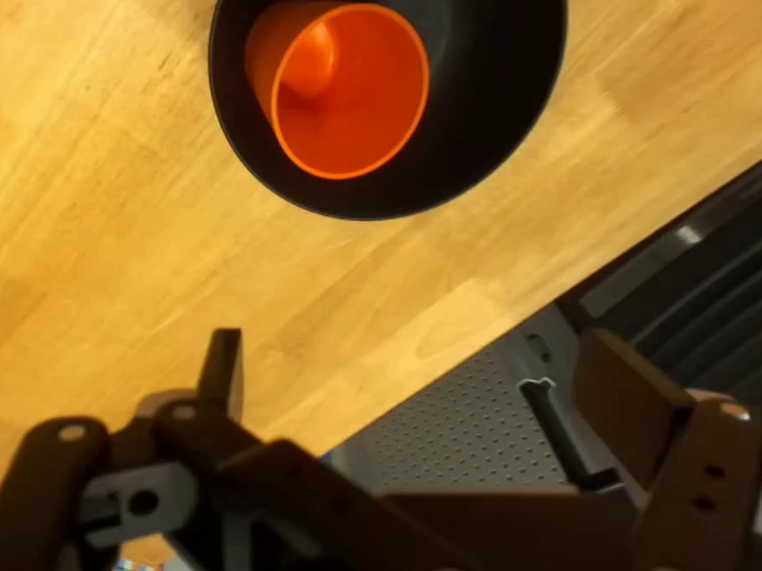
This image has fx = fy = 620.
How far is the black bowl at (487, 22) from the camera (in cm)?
30.4
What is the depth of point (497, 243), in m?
0.461
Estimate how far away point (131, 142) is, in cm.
38.4
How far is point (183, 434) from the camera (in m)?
0.108
